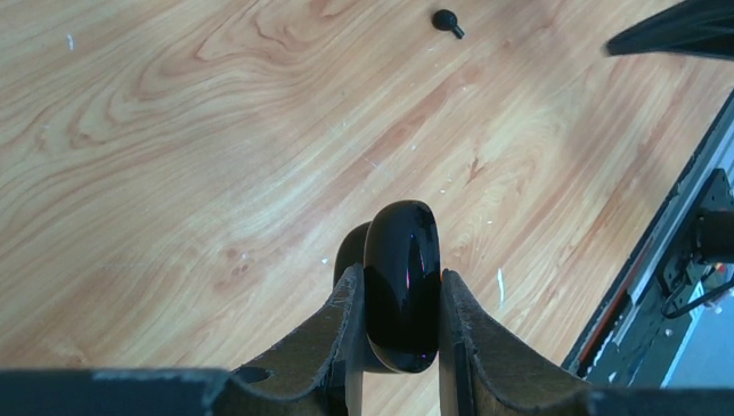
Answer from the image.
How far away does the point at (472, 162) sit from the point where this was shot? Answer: 38.2 centimeters or so.
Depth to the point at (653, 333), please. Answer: About 51.6 centimeters from the camera.
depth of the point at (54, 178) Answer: Estimated at 24.6 centimeters.
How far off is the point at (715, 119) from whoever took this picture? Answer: Roughly 61.2 centimeters.
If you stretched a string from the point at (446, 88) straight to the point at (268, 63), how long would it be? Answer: The distance is about 13.7 centimeters.
